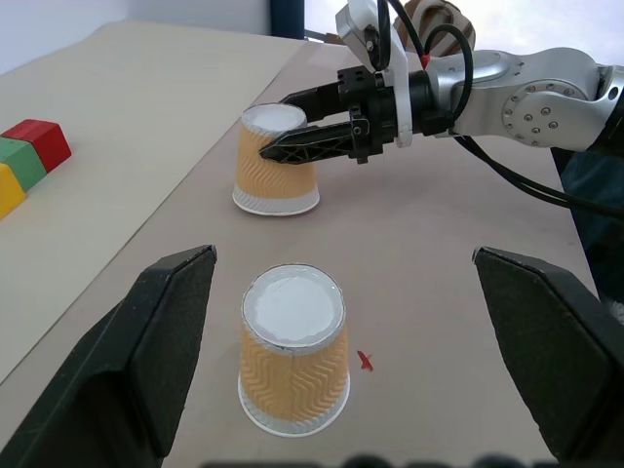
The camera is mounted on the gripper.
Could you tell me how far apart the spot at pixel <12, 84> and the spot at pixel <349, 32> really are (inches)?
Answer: 23.1 inches
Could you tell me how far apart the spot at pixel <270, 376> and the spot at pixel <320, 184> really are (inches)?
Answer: 9.8 inches
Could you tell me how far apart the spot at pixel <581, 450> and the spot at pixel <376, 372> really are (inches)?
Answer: 7.8 inches
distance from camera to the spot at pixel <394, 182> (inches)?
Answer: 16.1 inches
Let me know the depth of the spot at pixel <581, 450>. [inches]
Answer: 2.6 inches
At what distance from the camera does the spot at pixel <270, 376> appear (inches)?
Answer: 7.6 inches
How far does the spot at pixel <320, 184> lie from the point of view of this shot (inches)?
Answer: 15.9 inches
